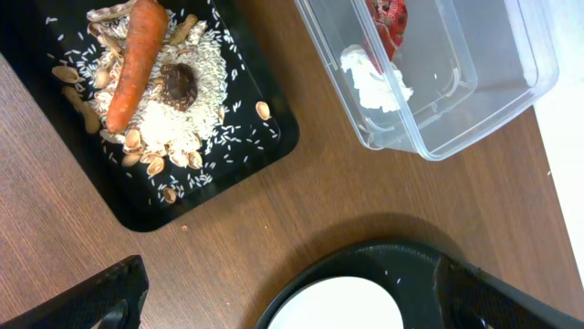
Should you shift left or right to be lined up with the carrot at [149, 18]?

left

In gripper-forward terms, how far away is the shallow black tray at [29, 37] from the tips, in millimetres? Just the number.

211

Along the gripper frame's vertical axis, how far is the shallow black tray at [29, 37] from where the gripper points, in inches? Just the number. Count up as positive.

2.4

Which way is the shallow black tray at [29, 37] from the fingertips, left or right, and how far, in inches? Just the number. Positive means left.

9.1

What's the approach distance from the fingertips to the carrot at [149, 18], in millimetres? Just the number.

217

